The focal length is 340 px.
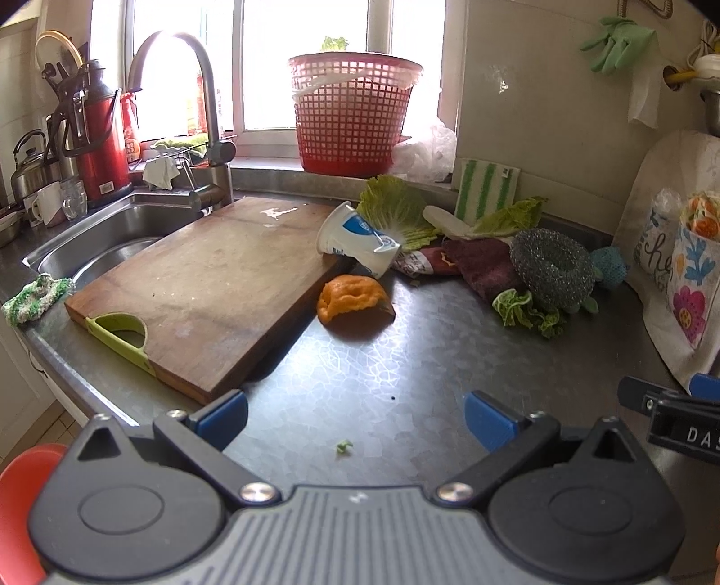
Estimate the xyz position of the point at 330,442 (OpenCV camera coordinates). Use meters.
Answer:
(-0.018, 0.083, 0.205)

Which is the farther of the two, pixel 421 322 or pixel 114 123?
pixel 114 123

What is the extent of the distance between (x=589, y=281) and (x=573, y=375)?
0.114 meters

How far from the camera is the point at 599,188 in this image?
404 millimetres

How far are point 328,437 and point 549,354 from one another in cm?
21.2

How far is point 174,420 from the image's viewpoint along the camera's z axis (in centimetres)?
8.3

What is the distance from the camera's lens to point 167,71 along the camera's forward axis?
68.3 cm

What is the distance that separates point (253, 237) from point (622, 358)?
1.484 feet

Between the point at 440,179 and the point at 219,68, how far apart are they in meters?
0.608

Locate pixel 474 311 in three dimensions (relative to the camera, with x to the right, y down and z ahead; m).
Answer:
(0.116, -0.001, 0.322)

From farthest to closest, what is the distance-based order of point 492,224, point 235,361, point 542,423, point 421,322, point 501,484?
point 492,224
point 421,322
point 235,361
point 542,423
point 501,484

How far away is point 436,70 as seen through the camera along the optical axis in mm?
502

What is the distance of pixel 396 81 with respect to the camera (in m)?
0.415

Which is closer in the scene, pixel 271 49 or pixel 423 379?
pixel 423 379

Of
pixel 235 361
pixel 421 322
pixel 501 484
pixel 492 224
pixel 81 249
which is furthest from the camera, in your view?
pixel 81 249

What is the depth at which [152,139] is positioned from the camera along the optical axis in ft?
2.672

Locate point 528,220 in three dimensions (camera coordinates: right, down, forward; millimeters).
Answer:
(233, -126, 409)

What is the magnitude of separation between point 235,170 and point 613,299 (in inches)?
27.65

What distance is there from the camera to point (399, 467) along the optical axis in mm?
191

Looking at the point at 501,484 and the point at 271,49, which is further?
the point at 271,49

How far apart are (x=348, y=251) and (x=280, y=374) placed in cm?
14.3

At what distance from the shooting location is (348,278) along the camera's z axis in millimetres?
307

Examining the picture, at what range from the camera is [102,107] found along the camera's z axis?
0.505 m
